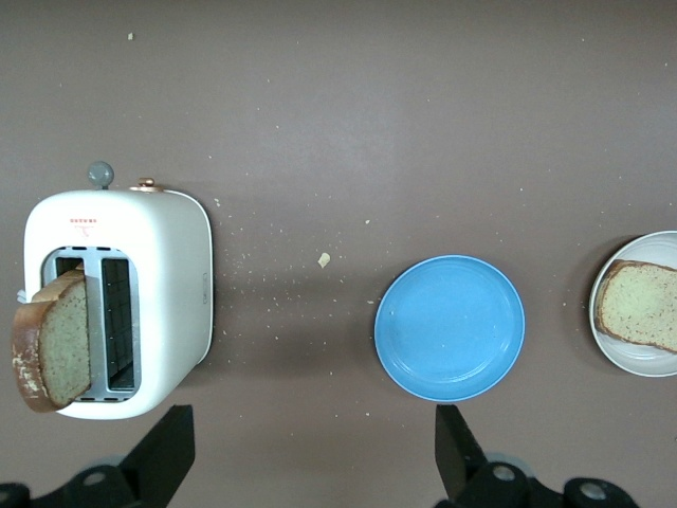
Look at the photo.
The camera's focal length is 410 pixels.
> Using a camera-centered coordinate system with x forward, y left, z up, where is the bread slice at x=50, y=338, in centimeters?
(32.6, 23.4, -6.4)
